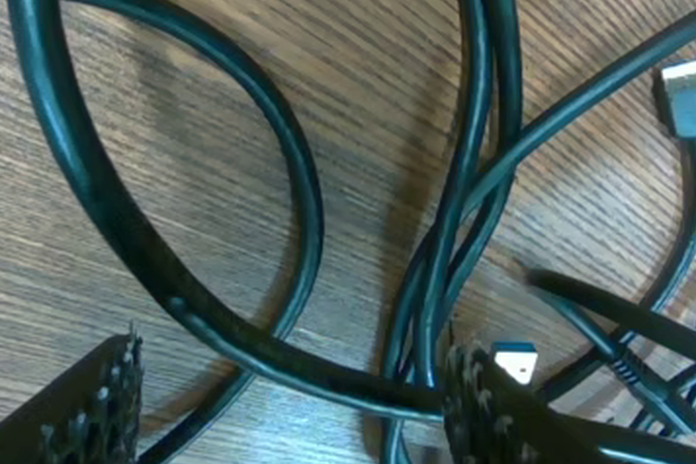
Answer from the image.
If something struck the connector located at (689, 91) on its left as seen in the photo, would the connector move toward the edge or the middle of the frame? Answer: the edge
Which way should the wrist camera pan, right or left, to bring the connector to the middle of the image? Answer: right
